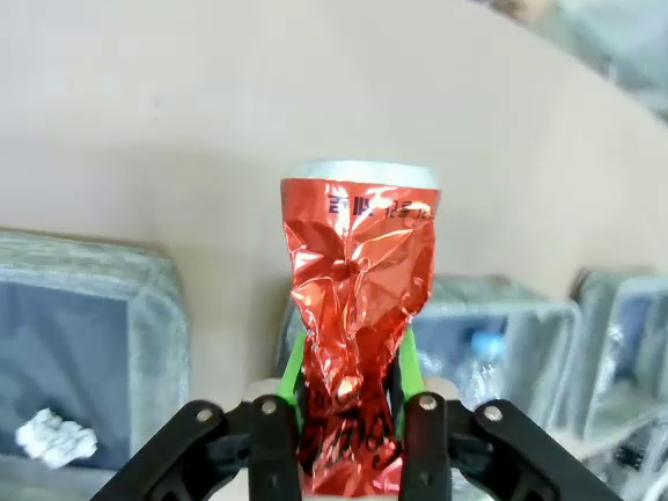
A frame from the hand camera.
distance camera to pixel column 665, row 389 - 52.5 centimeters.
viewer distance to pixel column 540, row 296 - 36.4 centimeters.
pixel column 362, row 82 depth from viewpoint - 32.8 centimeters.
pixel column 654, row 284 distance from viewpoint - 44.9 centimeters.
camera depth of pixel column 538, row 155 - 41.3 centimeters.
